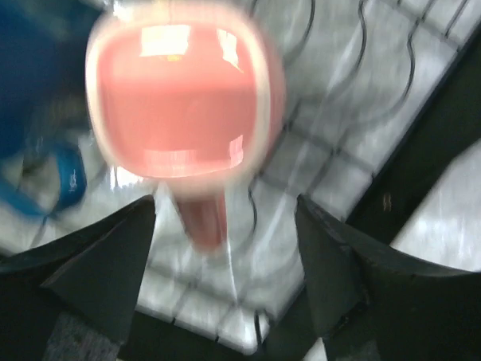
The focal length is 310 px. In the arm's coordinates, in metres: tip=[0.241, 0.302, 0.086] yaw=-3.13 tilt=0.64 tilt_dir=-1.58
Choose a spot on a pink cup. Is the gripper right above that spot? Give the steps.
Pink cup: at (185, 89)
Where the gripper would land: (222, 207)
Gap right in the picture ~ -0.007 m
Gap up in the picture ~ 0.053 m
Picture right, in the arm's axes = (cos(yaw), sin(yaw)) = (cos(-3.13), sin(-3.13)) = (-1.000, -0.012)
Picture up, in the arm's axes = (-sin(yaw), cos(yaw)) = (0.012, -1.000)
Move = gap right * picture right + gap up * picture up = -0.007 * (-1.000, -0.012) + 0.053 * (0.012, -1.000) = (0.008, -0.053) m
Goal = tip + move = (0.241, 0.302) + (0.008, -0.053) = (0.249, 0.249) m
Distance to move = sqrt(0.008**2 + (-0.053)**2) = 0.054 m
Lined up (within 0.02 m)? 0.054 >= 0.02, so no
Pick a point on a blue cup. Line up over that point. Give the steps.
Blue cup: at (32, 28)
Where the gripper would land: (222, 207)
Gap right in the picture ~ -0.057 m
Gap up in the picture ~ 0.073 m
Picture right, in the arm's axes = (cos(yaw), sin(yaw)) = (cos(-3.13), sin(-3.13)) = (-1.000, -0.012)
Picture up, in the arm's axes = (-sin(yaw), cos(yaw)) = (0.012, -1.000)
Move = gap right * picture right + gap up * picture up = -0.057 * (-1.000, -0.012) + 0.073 * (0.012, -1.000) = (0.058, -0.072) m
Goal = tip + move = (0.241, 0.302) + (0.058, -0.072) = (0.299, 0.230) m
Distance to move = sqrt(0.058**2 + (-0.072)**2) = 0.092 m
Lined up before the move (within 0.02 m)? 0.092 >= 0.02, so no
